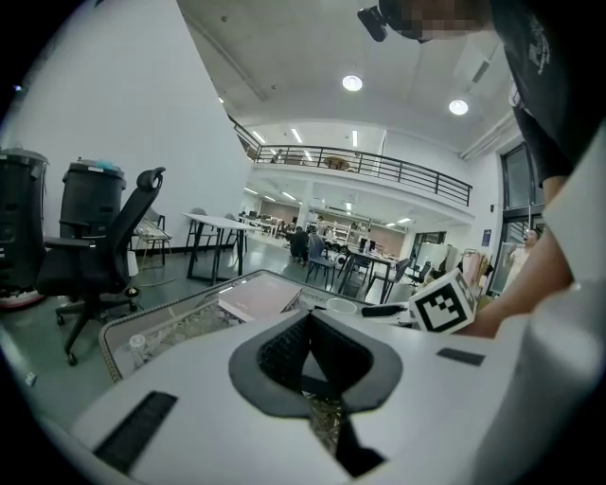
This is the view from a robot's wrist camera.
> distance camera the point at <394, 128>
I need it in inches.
135.3 in.
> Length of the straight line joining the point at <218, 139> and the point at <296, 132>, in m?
5.295 m.
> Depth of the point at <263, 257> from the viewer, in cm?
315.4 cm.
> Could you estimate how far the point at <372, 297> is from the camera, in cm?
233.5 cm.
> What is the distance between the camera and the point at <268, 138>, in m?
6.652 m.
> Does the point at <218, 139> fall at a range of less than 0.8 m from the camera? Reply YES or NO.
NO.
